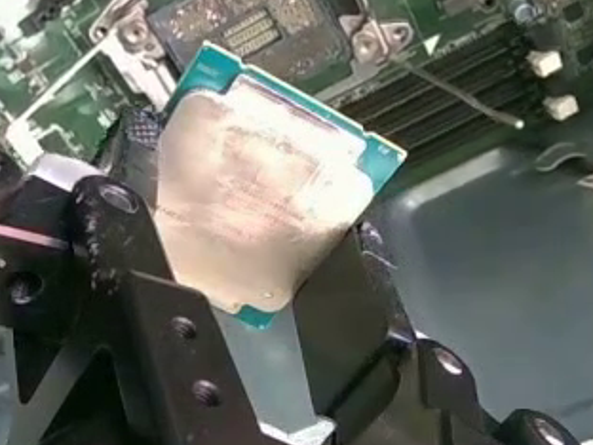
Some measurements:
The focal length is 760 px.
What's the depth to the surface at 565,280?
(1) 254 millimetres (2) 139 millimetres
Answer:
(1)
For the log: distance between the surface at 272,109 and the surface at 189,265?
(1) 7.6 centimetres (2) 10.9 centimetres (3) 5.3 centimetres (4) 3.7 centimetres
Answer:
(4)
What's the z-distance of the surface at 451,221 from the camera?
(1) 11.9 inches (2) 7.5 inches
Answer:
(1)
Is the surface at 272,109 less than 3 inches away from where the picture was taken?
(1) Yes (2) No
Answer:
(2)
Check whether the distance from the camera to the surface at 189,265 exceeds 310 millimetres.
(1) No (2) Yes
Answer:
(1)
